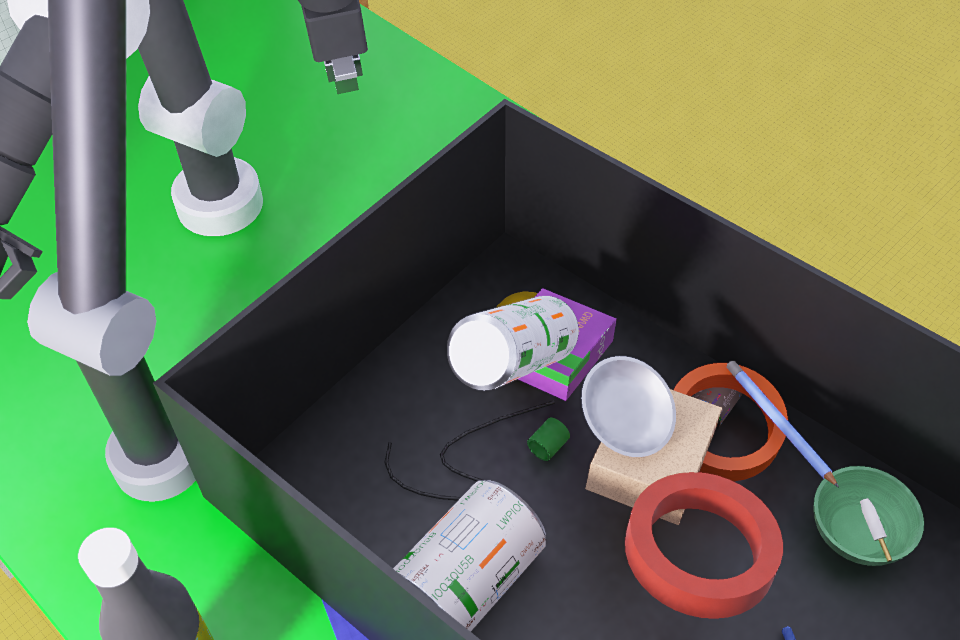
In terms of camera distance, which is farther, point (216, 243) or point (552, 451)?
point (216, 243)

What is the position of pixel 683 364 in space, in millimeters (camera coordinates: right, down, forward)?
(186, 41, 996)

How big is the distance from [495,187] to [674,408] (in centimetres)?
30.4

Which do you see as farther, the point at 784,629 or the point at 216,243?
the point at 216,243

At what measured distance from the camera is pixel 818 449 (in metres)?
0.939

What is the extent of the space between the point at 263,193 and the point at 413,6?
1632mm

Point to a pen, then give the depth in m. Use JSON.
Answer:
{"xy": [782, 422], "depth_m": 0.871}

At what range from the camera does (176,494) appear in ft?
3.014

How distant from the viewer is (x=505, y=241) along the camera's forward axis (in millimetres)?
1092

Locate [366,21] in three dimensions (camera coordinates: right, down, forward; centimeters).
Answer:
(-13.7, -36.1, 131.9)

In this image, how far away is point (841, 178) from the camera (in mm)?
2266

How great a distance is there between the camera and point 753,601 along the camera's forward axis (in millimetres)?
730

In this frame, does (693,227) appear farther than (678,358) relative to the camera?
No

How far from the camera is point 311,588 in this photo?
86.5cm

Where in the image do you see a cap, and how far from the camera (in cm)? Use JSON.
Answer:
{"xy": [548, 439], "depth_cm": 92.1}

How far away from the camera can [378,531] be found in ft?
2.943

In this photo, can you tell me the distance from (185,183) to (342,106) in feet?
0.701

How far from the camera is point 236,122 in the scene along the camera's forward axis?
103.5cm

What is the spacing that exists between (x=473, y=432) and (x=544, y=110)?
156.6cm
